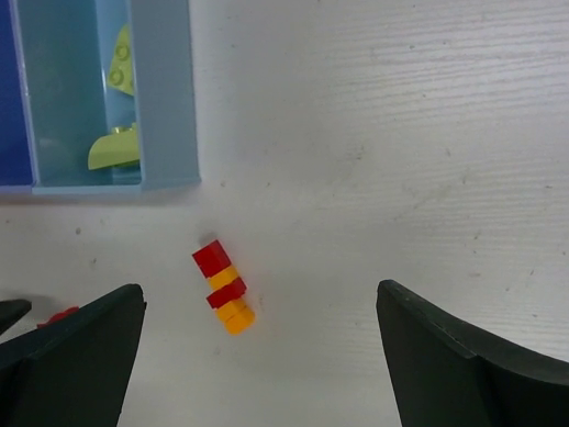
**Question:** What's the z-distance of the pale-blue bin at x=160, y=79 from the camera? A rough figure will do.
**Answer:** ~25 cm

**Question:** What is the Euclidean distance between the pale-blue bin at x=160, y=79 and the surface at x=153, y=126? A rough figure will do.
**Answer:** ~3 cm

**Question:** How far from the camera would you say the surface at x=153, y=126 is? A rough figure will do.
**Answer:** ~24 cm

